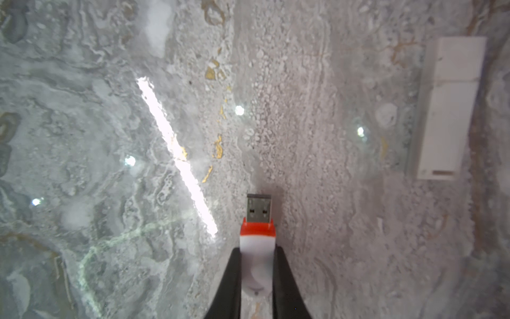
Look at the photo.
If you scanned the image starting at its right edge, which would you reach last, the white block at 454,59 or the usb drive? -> The usb drive.
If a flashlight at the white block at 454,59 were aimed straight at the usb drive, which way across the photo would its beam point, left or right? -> Left.
